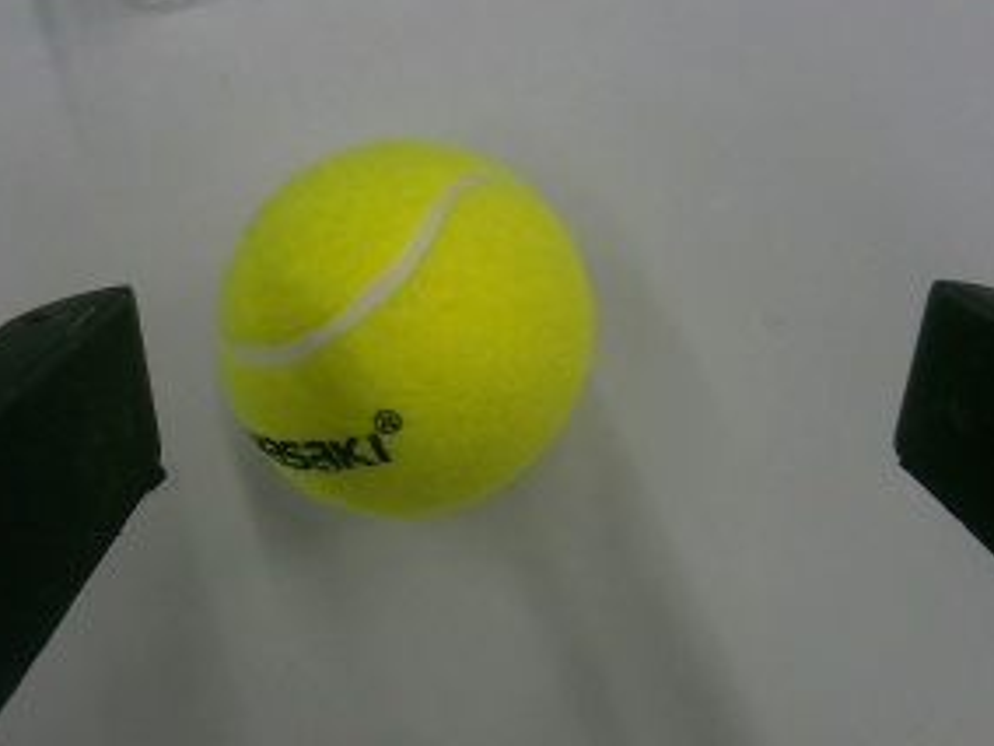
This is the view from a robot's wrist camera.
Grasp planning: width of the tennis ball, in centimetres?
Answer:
6.1
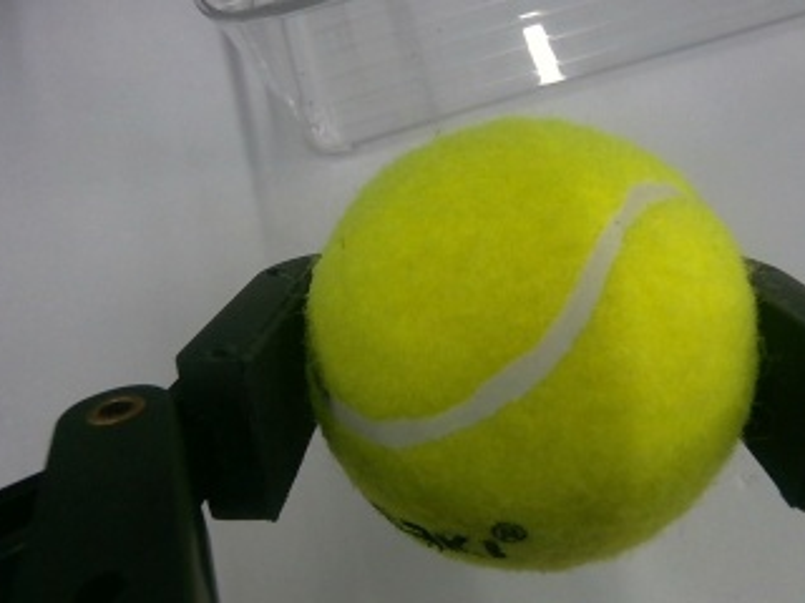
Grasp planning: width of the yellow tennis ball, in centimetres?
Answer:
6.4
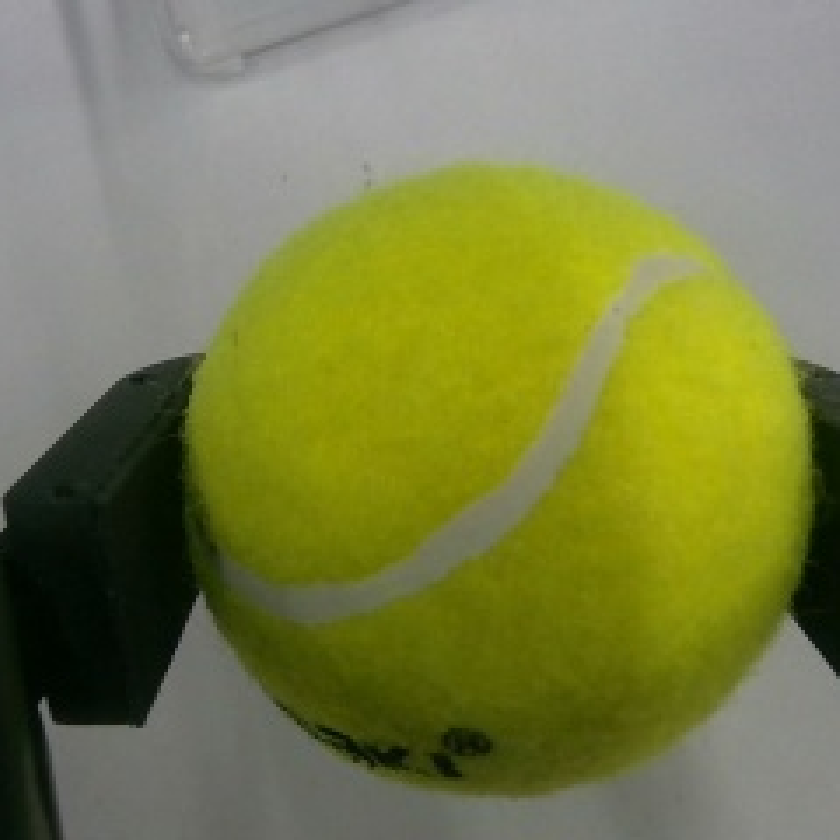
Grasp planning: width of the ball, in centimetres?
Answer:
6.4
